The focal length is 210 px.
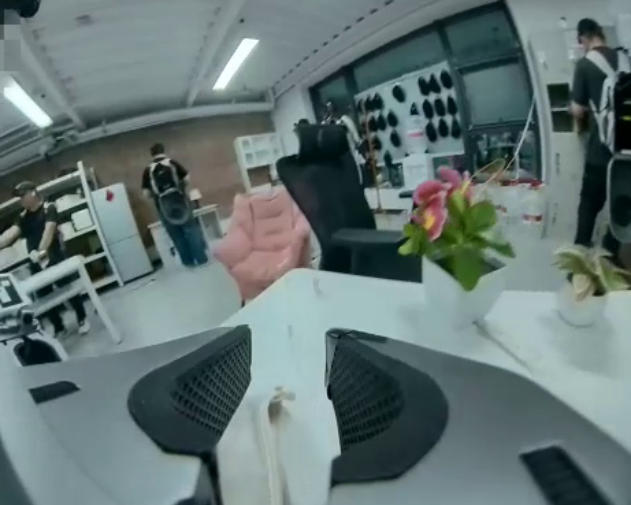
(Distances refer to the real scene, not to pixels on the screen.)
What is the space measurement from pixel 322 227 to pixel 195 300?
1661 mm

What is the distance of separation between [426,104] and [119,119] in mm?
5047

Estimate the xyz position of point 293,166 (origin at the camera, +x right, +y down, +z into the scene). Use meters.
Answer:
(-0.087, -0.359, 0.811)

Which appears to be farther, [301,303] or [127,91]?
[127,91]

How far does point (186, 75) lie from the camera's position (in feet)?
7.026

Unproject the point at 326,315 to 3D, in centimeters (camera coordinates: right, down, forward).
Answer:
(1.5, 8.3, 27.2)

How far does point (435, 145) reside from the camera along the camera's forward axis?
98.85 inches

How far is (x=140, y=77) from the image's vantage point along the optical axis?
1674mm

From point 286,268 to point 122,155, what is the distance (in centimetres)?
375.1

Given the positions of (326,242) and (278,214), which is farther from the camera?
(278,214)

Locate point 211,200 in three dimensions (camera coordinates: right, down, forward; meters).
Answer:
(-1.973, -0.972, 3.542)

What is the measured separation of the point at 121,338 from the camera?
1302 mm

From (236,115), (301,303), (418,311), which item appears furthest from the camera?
(236,115)

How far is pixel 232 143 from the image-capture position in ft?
11.872

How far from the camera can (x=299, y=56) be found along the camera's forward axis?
8.475 ft

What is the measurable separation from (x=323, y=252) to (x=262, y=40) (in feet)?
10.315

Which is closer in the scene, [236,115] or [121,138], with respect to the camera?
[121,138]

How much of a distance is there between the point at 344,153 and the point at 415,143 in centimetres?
178.4

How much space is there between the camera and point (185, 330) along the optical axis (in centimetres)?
143.8

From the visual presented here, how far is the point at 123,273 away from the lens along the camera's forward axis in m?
2.378

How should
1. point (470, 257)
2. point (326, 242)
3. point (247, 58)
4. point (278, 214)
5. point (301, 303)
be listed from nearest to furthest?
point (470, 257), point (301, 303), point (326, 242), point (278, 214), point (247, 58)

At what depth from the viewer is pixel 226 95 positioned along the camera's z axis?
321.7 centimetres

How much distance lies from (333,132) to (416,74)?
2.642 m
